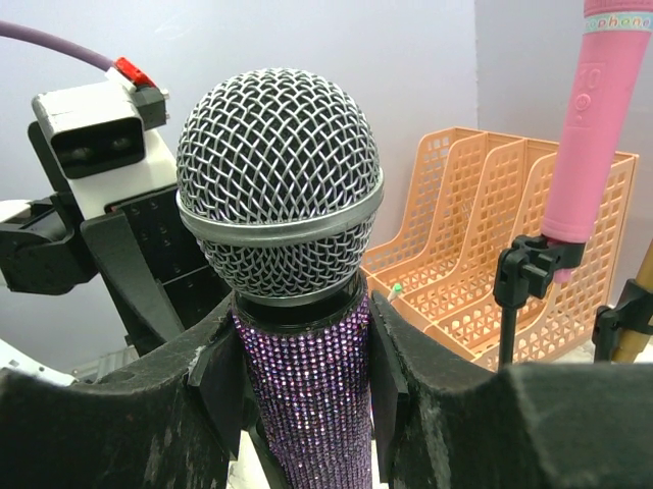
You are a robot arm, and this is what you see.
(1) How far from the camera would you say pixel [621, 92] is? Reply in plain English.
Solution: The distance from the camera to pixel [621, 92] is 23.9 cm.
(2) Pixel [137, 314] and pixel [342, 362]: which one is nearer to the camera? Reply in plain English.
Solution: Of pixel [137, 314] and pixel [342, 362], the one in front from the camera's view is pixel [342, 362].
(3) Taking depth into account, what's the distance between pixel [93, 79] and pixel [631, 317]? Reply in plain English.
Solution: In the real scene, pixel [93, 79] and pixel [631, 317] are separated by 72.8 cm, point to point.
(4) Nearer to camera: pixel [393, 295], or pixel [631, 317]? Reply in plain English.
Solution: Pixel [393, 295] and pixel [631, 317] differ in depth, and the closer of them is pixel [631, 317].
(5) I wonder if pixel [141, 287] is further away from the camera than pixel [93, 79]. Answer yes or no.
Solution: No.
